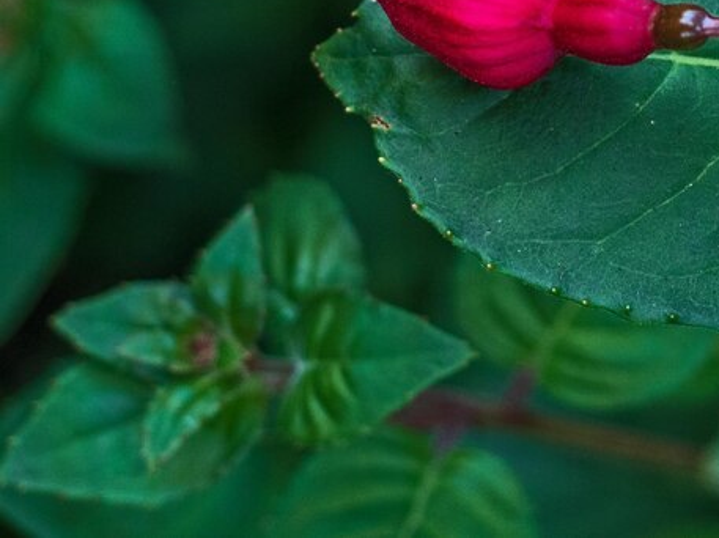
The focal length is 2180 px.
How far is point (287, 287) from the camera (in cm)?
16.7
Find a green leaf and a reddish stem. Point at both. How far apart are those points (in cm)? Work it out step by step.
Green leaf: pixel (680, 121), depth ≈ 13.9 cm
Reddish stem: pixel (549, 430), depth ≈ 17.7 cm
Gap across the image ≈ 2.7 cm
Depth gap = 17.7 - 13.9 = 3.8 cm
Distance = √(gap across the image² + depth gap²) = √(2.7² + 3.8²) = 4.7 cm
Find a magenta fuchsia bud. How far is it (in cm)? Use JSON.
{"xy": [507, 8], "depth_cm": 13.0}
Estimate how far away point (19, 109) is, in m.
0.22
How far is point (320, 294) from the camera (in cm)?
16.0
